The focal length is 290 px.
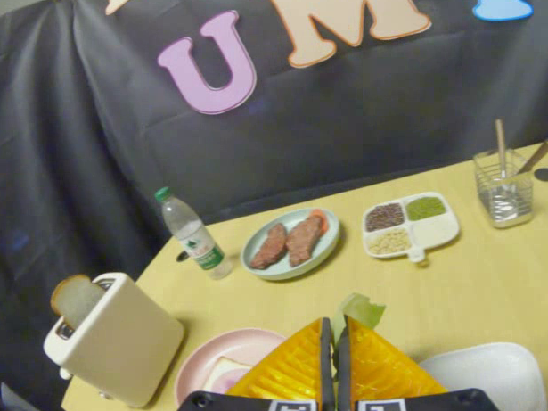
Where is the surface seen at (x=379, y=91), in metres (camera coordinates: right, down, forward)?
(0.245, -0.326, 0.636)

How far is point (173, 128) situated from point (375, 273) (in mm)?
763

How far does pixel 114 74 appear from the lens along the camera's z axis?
812 mm

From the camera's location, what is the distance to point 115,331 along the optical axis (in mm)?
339

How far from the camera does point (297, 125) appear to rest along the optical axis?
0.756 metres

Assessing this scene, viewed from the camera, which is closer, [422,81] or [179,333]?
[179,333]

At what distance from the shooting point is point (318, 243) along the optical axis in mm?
555

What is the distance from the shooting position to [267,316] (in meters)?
0.432

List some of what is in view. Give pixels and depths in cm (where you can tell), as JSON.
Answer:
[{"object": "white divided dish", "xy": [410, 225], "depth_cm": 45.7}, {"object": "pale blue-green plate", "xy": [290, 243], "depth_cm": 56.6}, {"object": "leafy greens", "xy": [363, 310]}]

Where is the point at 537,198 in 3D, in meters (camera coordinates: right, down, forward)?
(0.468, -0.016, 0.369)

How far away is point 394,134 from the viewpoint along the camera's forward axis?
2.236 ft

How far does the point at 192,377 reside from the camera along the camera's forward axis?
34.0 cm

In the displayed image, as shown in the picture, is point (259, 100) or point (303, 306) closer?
point (303, 306)

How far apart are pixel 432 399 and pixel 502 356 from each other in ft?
0.836

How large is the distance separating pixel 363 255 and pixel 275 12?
68.8cm

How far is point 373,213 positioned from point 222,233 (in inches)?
17.27

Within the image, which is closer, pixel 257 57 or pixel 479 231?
pixel 479 231

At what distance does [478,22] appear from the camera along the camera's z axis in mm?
434
